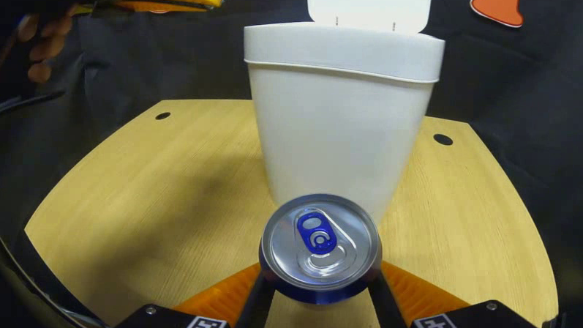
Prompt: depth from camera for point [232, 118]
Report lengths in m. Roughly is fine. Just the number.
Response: 0.61

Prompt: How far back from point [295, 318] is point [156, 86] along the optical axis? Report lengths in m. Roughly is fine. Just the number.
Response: 0.51

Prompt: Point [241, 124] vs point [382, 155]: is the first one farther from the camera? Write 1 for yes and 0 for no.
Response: 1

